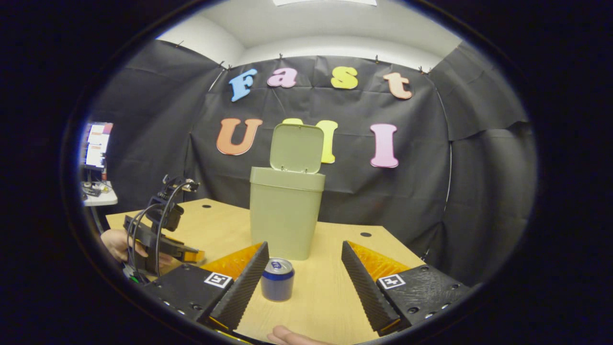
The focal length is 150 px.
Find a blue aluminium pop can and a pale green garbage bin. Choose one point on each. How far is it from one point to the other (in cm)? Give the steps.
Blue aluminium pop can: pixel (278, 276), depth ≈ 19.4 cm
Pale green garbage bin: pixel (286, 183), depth ≈ 37.7 cm
Offset in the image plane ≈ 16.3 cm
Depth offset = 37.7 − 19.4 = 18.3 cm
Distance = √(offset in the image plane² + depth offset²) = √(16.3² + 18.3²) = 24.5 cm
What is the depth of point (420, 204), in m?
0.72
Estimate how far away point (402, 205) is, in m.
0.76
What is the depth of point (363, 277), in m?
0.08
